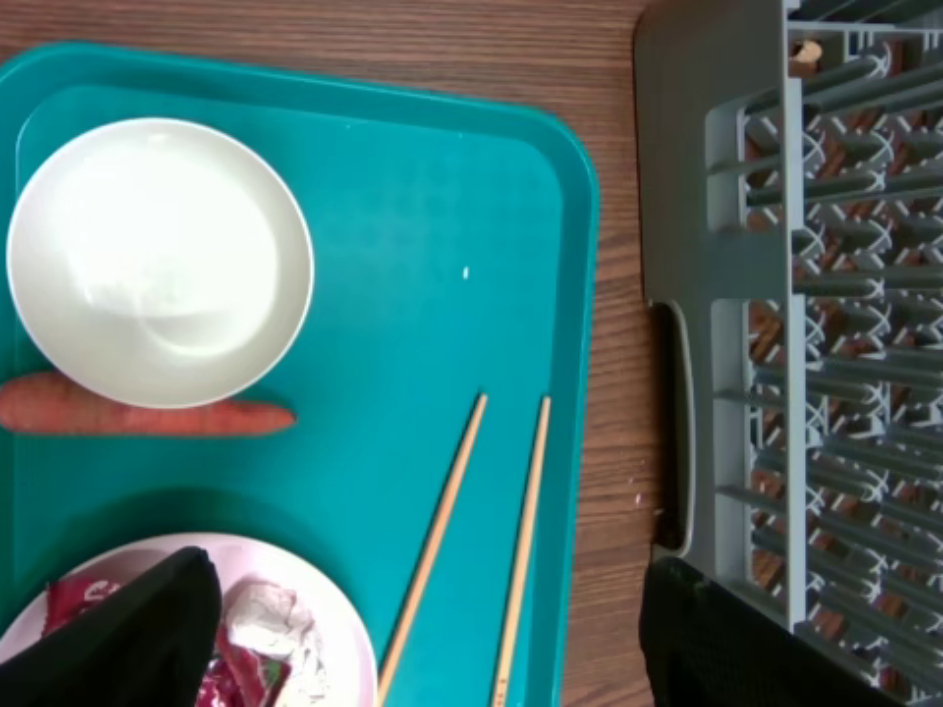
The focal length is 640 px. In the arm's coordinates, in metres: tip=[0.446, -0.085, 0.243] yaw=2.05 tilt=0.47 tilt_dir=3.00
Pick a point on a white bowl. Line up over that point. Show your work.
White bowl: pixel (162, 244)
Going straight down, the gripper lands at: (295, 385)
Gap right in the picture ≈ -0.062 m
Gap up in the picture ≈ 0.068 m
Picture right, in the arm's axes = (cos(yaw), sin(yaw)) = (cos(2.05), sin(2.05)) = (-0.461, 0.887)
Picture up, in the arm's axes = (-sin(yaw), cos(yaw)) = (-0.887, -0.461)
Move = gap right × picture right + gap up × picture up = -0.062 × (-0.461, 0.887) + 0.068 × (-0.887, -0.461) = (-0.032, -0.086) m
Goal = tip + move = (0.446, -0.085) + (-0.032, -0.086) = (0.414, -0.171) m
Distance to move = √((-0.032)² + (-0.086)²) = 0.092 m
Lined up to begin with (within 0.02 m)? 0.092 ≥ 0.02, so no
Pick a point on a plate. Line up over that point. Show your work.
Plate: pixel (248, 560)
Going straight down, the gripper lands at: (295, 385)
Gap right in the picture ≈ -0.024 m
Gap up in the picture ≈ -0.085 m
Picture right, in the arm's axes = (cos(yaw), sin(yaw)) = (cos(2.05), sin(2.05)) = (-0.461, 0.887)
Picture up, in the arm's axes = (-sin(yaw), cos(yaw)) = (-0.887, -0.461)
Move = gap right × picture right + gap up × picture up = -0.024 × (-0.461, 0.887) + (-0.085) × (-0.887, -0.461) = (0.086, 0.018) m
Goal = tip + move = (0.446, -0.085) + (0.086, 0.018) = (0.532, -0.067) m
Distance to move = √(0.086² + 0.018²) = 0.088 m
Lined up to begin with (within 0.02 m)? 0.088 ≥ 0.02, so no
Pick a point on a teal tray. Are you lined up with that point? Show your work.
Teal tray: pixel (441, 183)
Going straight down, the gripper lands at: (295, 385)
Gap right in the picture ≈ 0.076 m
Gap up in the picture ≈ 0.106 m
Picture right, in the arm's axes = (cos(yaw), sin(yaw)) = (cos(2.05), sin(2.05)) = (-0.461, 0.887)
Picture up, in the arm's axes = (-sin(yaw), cos(yaw)) = (-0.887, -0.461)
Move = gap right × picture right + gap up × picture up = 0.076 × (-0.461, 0.887) + 0.106 × (-0.887, -0.461) = (-0.129, 0.019) m
Goal = tip + move = (0.446, -0.085) + (-0.129, 0.019) = (0.317, -0.066) m
Distance to move = √((-0.129)² + 0.019²) = 0.130 m
Lined up (within 0.02 m)? 0.130 ≥ 0.02, so no
